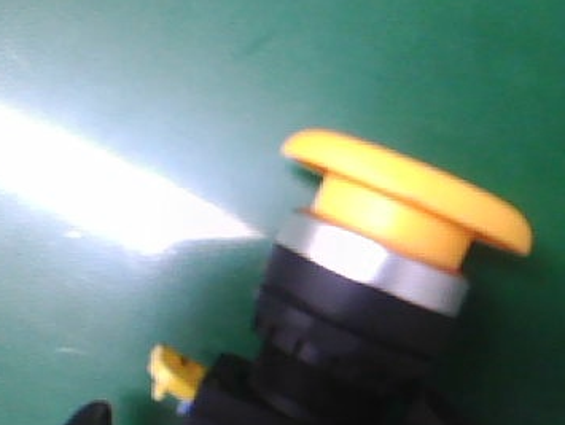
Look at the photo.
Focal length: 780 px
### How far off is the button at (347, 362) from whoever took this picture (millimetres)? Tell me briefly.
The estimated depth of the button at (347, 362) from the camera is 105mm.

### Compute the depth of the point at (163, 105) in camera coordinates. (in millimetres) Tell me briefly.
The camera is separated from the point at (163, 105) by 141mm.

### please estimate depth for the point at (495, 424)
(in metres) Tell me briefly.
The range from the camera to the point at (495, 424) is 0.137m.

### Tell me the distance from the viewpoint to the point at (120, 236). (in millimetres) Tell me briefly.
The point at (120, 236) has a depth from the camera of 139mm.

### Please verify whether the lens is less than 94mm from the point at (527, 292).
No

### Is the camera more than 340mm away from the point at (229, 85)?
No

